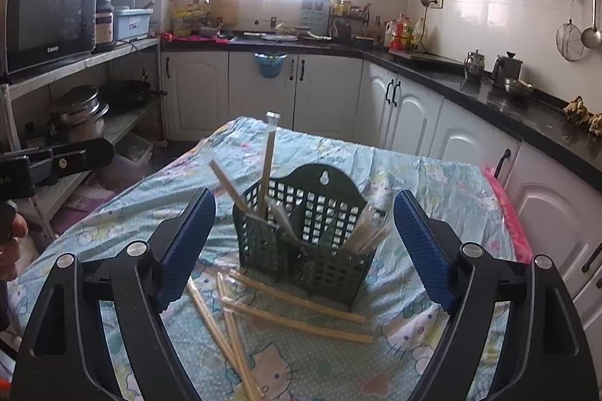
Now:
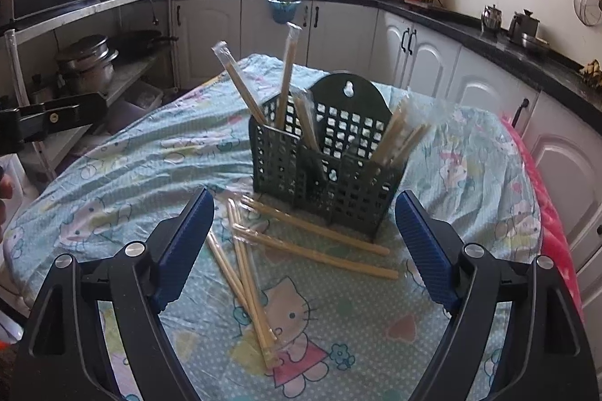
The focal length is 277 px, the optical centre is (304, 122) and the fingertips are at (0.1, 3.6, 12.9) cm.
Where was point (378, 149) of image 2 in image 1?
[350, 238]
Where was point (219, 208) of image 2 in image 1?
[209, 280]
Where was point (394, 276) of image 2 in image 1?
[369, 341]
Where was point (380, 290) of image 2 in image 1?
[356, 353]
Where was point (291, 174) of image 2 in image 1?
[273, 254]
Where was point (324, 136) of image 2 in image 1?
[303, 218]
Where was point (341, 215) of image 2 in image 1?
[321, 285]
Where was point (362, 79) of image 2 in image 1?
[336, 168]
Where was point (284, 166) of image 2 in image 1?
[267, 247]
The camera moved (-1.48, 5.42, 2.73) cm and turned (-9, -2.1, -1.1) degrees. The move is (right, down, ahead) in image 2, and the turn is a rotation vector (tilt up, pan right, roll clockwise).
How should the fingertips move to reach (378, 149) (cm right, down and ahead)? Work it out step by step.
Match in image 1: (350, 238)
Lens distortion: too large to triangulate
Depth by eye ~ 23.9 cm
Right of the camera = (x - centre x) * depth / focal length = (378 - 304) * 23.9 / 277 = 6.4 cm
Down from the camera = (y - centre y) * depth / focal length = (149 - 122) * 23.9 / 277 = 2.3 cm
From the fingertips = (right, down, depth) - fingertips = (6.4, 2.3, 23.9) - (0.1, 3.6, 12.9) = (6.3, -1.3, 11.0) cm
Between the fingers? no
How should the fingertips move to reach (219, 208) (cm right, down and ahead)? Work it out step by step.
Match in image 1: (209, 280)
Lens distortion: too large to triangulate
Depth by eye ~ 32.5 cm
Right of the camera ~ -10.7 cm
Down from the camera ~ 10.8 cm
From the fingertips = (right, down, depth) - fingertips = (-10.7, 10.8, 32.5) - (0.1, 3.6, 12.9) = (-10.8, 7.2, 19.6) cm
Between the fingers? no
